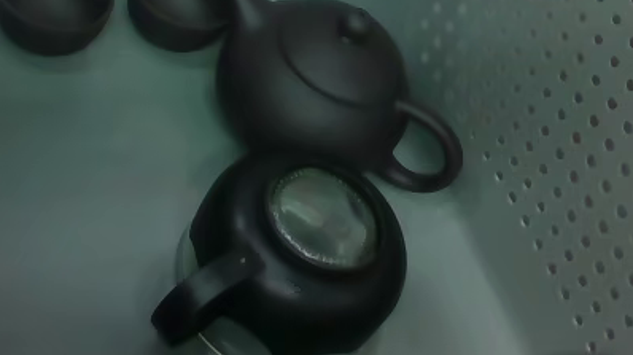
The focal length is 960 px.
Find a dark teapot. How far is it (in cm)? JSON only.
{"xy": [312, 72], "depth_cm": 37.6}
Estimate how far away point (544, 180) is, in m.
0.365
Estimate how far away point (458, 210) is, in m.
0.408
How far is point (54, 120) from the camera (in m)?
0.382
